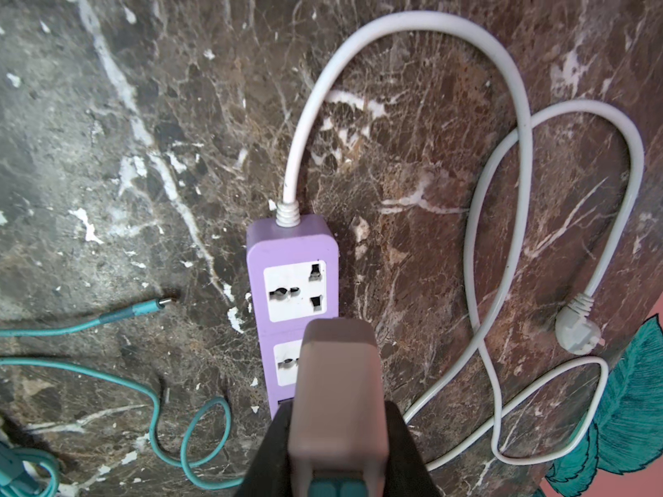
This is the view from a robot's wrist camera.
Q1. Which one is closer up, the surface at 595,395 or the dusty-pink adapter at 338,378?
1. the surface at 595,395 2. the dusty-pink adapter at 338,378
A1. 2.

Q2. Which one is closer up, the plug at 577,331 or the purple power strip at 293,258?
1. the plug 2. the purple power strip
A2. 2.

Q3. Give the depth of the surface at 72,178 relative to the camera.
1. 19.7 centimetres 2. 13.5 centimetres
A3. 2.

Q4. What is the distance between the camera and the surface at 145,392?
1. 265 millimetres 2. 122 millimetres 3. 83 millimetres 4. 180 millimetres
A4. 4.

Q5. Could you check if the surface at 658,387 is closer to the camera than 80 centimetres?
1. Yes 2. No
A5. 1.

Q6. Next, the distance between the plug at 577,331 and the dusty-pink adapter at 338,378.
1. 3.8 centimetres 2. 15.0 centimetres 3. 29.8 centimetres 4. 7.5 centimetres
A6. 3.

